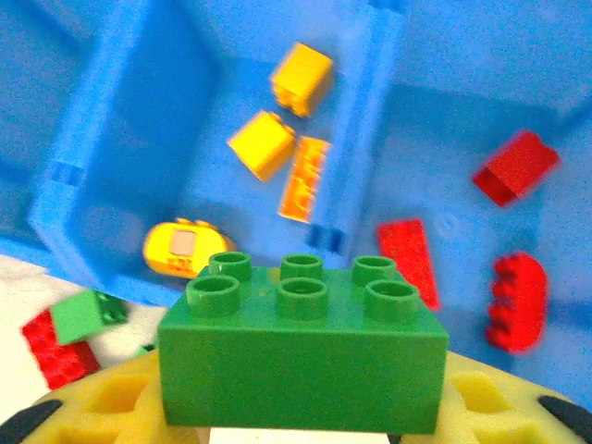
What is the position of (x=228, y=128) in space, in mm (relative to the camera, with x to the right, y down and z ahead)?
(-55, -83, 317)

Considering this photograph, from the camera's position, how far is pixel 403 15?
0.636 ft

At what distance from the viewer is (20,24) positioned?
29.8 cm

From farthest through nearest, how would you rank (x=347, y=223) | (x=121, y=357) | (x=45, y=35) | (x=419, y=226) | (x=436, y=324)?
(x=45, y=35) > (x=121, y=357) > (x=419, y=226) > (x=347, y=223) > (x=436, y=324)

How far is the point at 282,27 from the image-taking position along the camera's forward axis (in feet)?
0.90

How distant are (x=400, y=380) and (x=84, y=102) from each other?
0.23 m

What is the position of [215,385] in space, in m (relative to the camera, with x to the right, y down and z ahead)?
(-0.013, 0.028, 0.062)

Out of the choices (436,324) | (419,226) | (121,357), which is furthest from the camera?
(121,357)

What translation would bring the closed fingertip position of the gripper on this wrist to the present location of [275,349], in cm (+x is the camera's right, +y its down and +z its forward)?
(-0.4, -1.4, -3.2)

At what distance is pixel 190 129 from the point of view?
0.30m

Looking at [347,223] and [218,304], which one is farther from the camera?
[347,223]

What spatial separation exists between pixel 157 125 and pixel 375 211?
17.3cm

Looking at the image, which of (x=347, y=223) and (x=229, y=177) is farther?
(x=229, y=177)

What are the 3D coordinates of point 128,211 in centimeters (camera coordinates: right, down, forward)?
(-11.3, -0.8, 25.0)

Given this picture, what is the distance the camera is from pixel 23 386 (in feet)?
0.99

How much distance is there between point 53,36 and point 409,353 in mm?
404

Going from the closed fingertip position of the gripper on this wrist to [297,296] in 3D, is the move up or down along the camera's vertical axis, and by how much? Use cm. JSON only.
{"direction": "up", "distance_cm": 2.2}

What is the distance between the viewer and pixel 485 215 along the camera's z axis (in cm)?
27.1

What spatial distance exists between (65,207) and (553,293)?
0.30 m

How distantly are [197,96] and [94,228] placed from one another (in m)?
0.14

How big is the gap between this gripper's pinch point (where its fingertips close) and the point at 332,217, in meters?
0.10

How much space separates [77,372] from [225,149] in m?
0.21

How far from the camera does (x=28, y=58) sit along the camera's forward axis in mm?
310

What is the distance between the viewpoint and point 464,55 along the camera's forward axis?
25.4cm

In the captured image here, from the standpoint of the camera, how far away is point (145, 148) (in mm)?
251

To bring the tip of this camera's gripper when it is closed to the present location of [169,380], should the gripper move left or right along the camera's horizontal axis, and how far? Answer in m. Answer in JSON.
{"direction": "left", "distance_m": 0.022}

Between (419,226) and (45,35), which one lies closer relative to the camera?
(419,226)
